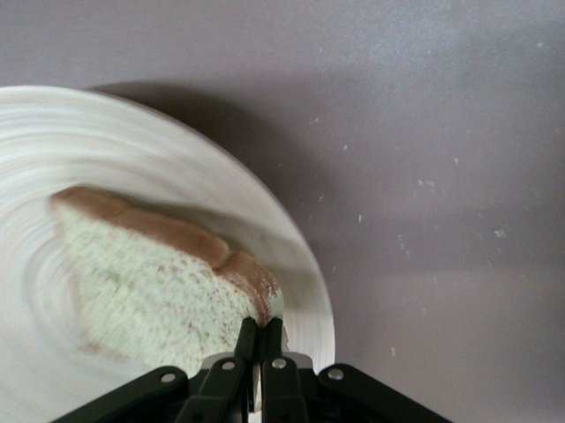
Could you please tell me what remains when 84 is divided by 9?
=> The remainder is 3 when 84 is divided by 9.
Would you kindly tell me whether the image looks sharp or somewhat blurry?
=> Somewhat blurry
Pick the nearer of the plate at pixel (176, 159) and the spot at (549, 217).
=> The plate at pixel (176, 159)
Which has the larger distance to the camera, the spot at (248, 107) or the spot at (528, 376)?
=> The spot at (528, 376)
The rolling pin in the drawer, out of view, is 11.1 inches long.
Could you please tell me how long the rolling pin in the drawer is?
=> 11.1 inches
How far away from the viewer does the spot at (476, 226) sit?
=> 20.6 cm
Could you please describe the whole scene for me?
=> A slice of bread with a brown crust rests on a round, pale plate with a swirling pattern. A black gripper is at the edge of the bread. The plate sits on a greyish surface scattered with small crumbs or specks.
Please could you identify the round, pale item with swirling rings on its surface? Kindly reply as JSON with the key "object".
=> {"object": "plate"}
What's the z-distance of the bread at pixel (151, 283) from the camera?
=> 17.5 cm
